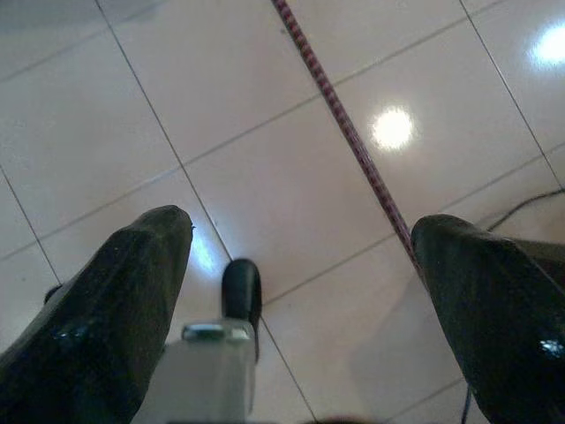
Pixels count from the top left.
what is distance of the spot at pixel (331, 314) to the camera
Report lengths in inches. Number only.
25.4

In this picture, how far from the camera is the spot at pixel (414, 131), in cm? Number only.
64.3

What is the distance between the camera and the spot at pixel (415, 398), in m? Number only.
0.639

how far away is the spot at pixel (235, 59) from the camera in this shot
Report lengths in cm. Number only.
64.5

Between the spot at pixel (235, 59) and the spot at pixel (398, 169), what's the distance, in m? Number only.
0.354

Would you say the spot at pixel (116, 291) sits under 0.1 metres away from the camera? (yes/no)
yes

